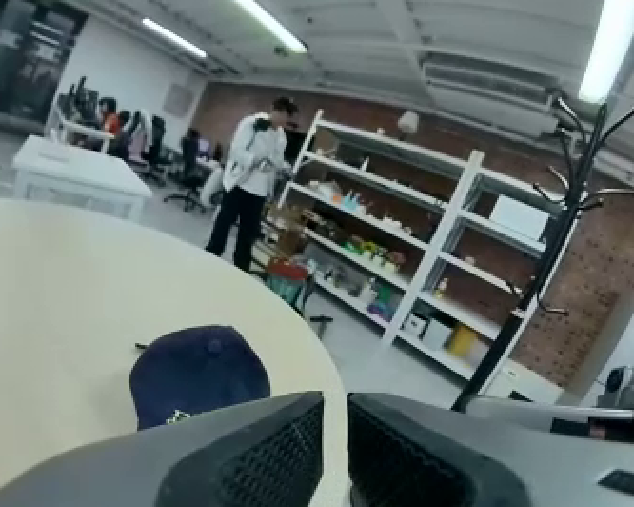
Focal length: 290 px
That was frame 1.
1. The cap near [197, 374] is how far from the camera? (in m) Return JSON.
{"estimate_m": 0.29}
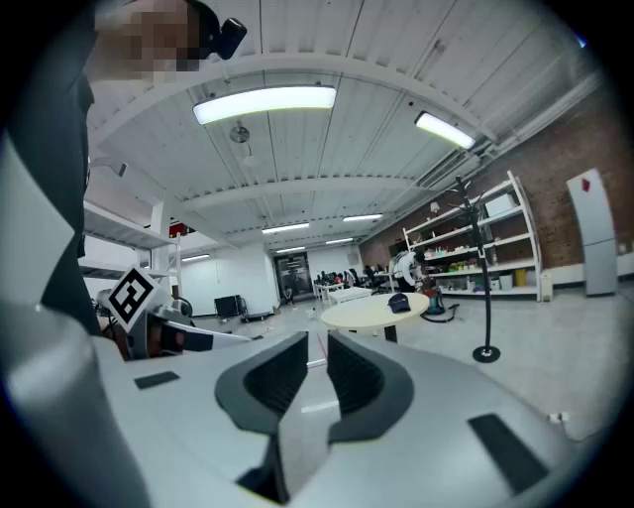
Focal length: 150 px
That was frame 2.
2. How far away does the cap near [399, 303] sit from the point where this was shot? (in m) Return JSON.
{"estimate_m": 1.00}
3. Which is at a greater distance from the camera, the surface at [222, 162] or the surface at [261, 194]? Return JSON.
{"estimate": "surface at [261, 194]"}
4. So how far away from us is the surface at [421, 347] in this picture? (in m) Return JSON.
{"estimate_m": 1.47}
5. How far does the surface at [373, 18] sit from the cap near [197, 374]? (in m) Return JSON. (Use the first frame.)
{"estimate_m": 3.28}
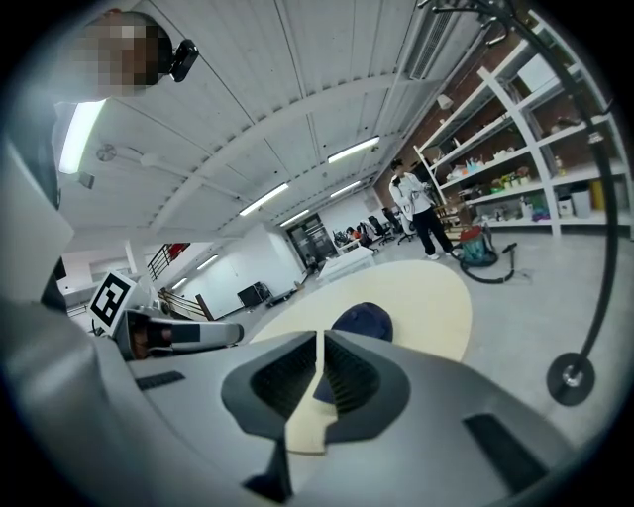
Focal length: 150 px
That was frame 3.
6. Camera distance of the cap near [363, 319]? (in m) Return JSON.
{"estimate_m": 0.32}
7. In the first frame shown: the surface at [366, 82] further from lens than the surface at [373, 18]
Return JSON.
{"estimate": true}
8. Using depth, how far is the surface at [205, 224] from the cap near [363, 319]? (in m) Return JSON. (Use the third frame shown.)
{"estimate_m": 4.23}
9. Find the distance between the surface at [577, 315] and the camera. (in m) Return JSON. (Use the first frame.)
{"estimate_m": 2.17}
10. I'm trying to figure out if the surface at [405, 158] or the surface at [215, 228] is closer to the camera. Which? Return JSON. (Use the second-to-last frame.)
{"estimate": "surface at [405, 158]"}
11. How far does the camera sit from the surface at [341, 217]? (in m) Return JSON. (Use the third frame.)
{"estimate_m": 5.04}
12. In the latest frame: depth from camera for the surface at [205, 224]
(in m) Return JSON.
{"estimate_m": 3.21}
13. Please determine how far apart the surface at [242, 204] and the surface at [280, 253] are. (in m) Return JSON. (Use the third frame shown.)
{"estimate_m": 2.08}
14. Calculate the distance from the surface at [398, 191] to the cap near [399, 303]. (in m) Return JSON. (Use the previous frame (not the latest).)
{"estimate_m": 3.65}
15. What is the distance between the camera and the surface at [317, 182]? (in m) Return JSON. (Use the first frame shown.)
{"estimate_m": 3.67}
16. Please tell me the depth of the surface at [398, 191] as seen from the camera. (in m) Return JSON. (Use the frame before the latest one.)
{"estimate_m": 3.54}
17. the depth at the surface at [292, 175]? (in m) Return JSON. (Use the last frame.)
{"estimate_m": 3.39}
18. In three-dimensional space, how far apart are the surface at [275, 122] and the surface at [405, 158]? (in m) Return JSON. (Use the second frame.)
{"estimate_m": 2.31}
